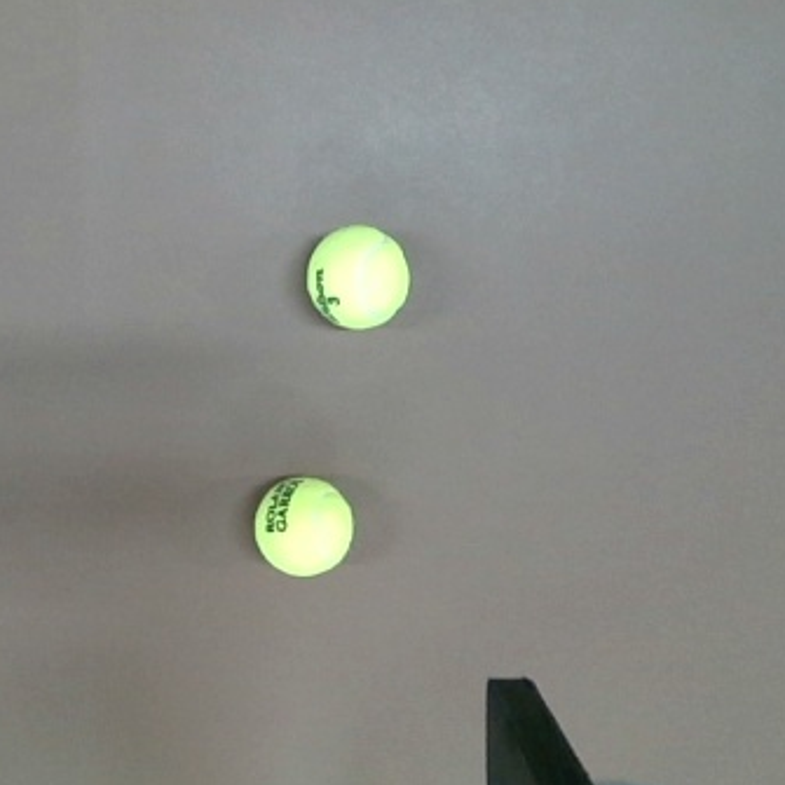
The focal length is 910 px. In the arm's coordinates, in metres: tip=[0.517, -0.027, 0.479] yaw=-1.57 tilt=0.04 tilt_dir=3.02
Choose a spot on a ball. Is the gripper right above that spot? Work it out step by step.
Ball: pixel (359, 270)
Spot straight below the gripper: (261, 346)
Gap right in the picture ≈ 0.064 m
Gap up in the picture ≈ 0.055 m
Picture right, in the arm's axes = (cos(yaw), sin(yaw)) = (cos(-1.57), sin(-1.57)) = (0.001, -1.000)
Picture up, in the arm's axes = (-sin(yaw), cos(yaw)) = (1.000, 0.001)
Move = gap right × picture right + gap up × picture up = 0.064 × (0.001, -1.000) + 0.055 × (1.000, 0.001) = (0.055, -0.064) m
New position = tip + move = (0.517, -0.027) + (0.055, -0.064) = (0.572, -0.091) m
Distance to move = √(0.055² + (-0.064)²) = 0.084 m
Lined up (within 0.02 m)? 0.084 ≥ 0.02, so no
